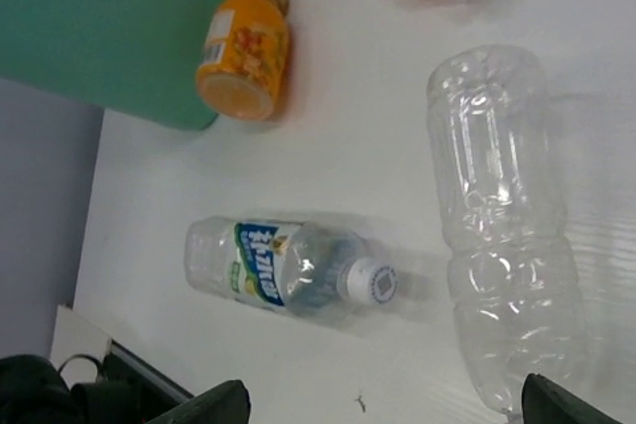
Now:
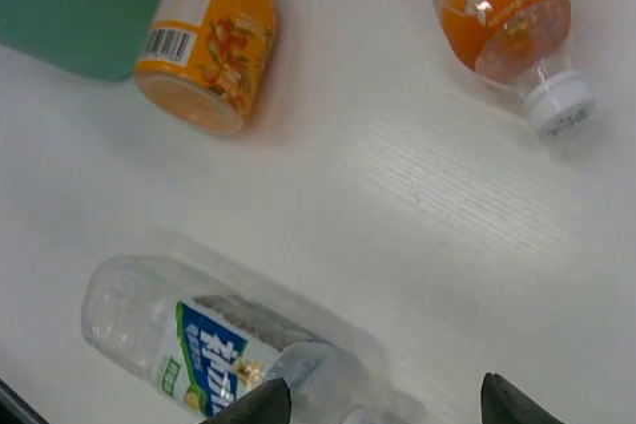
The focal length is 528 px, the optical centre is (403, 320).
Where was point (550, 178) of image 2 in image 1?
[484, 36]
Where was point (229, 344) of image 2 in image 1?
[267, 232]
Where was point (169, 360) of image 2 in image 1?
[233, 264]
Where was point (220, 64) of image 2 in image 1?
[243, 55]
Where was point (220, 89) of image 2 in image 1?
[246, 72]
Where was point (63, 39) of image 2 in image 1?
[162, 96]
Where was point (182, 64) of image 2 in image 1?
[218, 62]
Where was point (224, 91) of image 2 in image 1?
[249, 73]
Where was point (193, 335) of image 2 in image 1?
[244, 237]
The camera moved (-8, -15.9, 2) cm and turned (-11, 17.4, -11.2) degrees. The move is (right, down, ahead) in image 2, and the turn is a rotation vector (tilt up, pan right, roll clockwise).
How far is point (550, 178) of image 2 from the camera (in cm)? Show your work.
Same point in image 1: (484, 36)
Lens distortion: small
Corrected for the turn = (484, 36) rotated by (11, -17.4, 11.2) degrees = (394, -96)
Disparity in y = -96 − 178 = -274 px
Pixels from centre = -96 − 320 = -416 px
Depth = (focal length × move down − pixels from centre × move ahead) / disparity = (528 × (-15.9) − (-416) × 2) / (-274) = (-8395.2 − (-832)) / (-274) = -7563.2 / (-274) = 27.6 cm
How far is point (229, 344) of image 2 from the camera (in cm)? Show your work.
Same point in image 1: (267, 232)
Lens distortion: small
Corrected for the turn = (267, 232) rotated by (11, -17.4, 11.2) degrees = (97, 54)
Disparity in y = 54 − 344 = -290 px
Pixels from centre = 54 − 320 = -266 px
Depth = (focal length × move down − pixels from centre × move ahead) / disparity = (528 × (-15.9) − (-266) × 2) / (-290) = (-8395.2 − (-532)) / (-290) = -7863.2 / (-290) = 27.1 cm
